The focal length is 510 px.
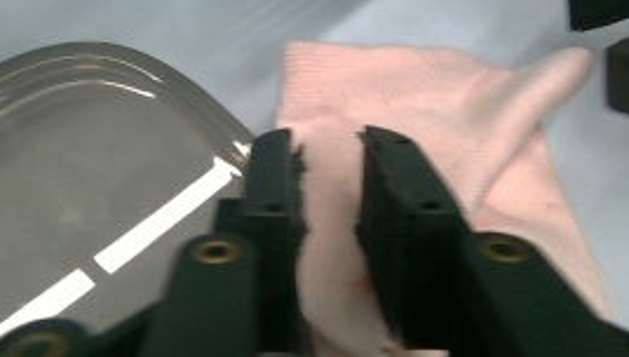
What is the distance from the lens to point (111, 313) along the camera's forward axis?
105mm

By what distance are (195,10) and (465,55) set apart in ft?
0.25

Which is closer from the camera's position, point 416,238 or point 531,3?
point 416,238

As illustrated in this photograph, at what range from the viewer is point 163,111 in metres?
0.12

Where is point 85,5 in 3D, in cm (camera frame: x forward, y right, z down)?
(13.3, -6.3, -4.7)

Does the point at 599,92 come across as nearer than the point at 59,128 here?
No

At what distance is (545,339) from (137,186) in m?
0.09

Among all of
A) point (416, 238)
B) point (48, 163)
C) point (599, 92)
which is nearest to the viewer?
point (416, 238)

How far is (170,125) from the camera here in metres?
0.12

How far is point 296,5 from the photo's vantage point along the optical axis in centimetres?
15.2

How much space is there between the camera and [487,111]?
0.12 metres

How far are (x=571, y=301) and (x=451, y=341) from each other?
1.8cm

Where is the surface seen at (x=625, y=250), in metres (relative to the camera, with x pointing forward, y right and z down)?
(0.148, 0.085, 0.019)

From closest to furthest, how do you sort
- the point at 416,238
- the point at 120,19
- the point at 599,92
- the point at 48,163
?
the point at 416,238, the point at 48,163, the point at 120,19, the point at 599,92

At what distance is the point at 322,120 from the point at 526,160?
0.178 feet

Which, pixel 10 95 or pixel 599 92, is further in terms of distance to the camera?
pixel 599 92

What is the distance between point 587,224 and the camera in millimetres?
148

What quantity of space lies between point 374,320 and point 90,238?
0.208ft

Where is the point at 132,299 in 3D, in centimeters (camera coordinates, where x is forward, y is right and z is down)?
(10.7, -3.9, 2.5)

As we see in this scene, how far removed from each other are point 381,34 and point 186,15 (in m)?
0.06

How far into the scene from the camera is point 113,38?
131 mm

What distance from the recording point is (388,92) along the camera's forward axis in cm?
11.7

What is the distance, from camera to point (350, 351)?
87 millimetres
